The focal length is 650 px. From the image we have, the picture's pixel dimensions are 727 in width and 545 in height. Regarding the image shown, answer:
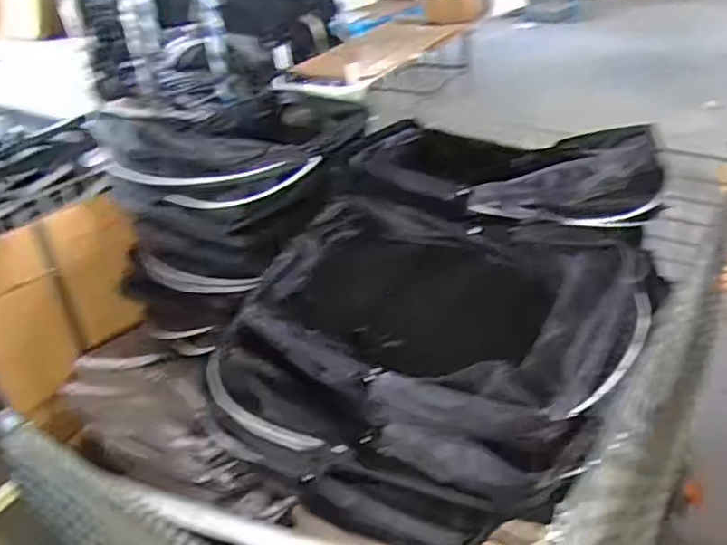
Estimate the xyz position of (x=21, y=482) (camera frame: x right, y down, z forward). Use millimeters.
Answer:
(-720, 444, 1451)

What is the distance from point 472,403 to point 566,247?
0.301 metres

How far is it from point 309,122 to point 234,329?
75.8cm

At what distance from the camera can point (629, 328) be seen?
891mm

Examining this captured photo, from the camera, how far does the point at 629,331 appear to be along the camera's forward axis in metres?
0.887

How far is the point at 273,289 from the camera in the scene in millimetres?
1091

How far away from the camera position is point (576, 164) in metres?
1.094

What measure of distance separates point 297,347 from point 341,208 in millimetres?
316

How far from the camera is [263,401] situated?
103.0 centimetres

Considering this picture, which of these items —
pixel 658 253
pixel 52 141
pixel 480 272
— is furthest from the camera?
pixel 52 141

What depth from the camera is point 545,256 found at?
1.017m

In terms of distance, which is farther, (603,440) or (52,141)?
(52,141)

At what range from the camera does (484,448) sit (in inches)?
34.38

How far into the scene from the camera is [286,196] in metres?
1.319

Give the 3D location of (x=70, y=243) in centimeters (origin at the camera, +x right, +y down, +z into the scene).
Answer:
(-60.7, -6.0, 142.4)

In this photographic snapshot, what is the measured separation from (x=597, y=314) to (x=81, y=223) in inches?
41.27

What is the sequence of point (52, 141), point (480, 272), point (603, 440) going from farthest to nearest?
point (52, 141) > point (480, 272) > point (603, 440)

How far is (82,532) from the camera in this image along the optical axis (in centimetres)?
138.7

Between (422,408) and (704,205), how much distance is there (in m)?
0.804

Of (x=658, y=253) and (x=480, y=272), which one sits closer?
(x=480, y=272)

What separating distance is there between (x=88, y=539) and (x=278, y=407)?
0.648 m

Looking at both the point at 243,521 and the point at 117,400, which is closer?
the point at 243,521

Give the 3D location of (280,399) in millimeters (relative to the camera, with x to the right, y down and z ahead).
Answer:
(-128, 198, 1029)
